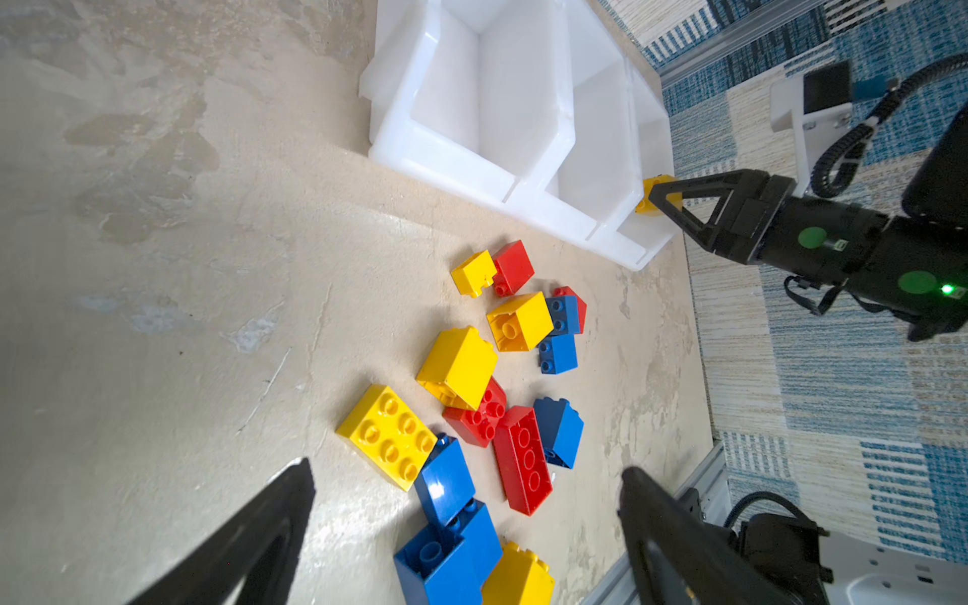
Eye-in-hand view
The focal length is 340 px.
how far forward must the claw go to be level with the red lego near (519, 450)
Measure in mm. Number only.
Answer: 117
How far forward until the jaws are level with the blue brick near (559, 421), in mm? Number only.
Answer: 140
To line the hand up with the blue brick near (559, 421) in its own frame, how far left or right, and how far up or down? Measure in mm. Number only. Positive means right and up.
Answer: [+79, -123]
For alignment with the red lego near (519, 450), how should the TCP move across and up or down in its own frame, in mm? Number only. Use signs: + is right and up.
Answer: [+43, -127]
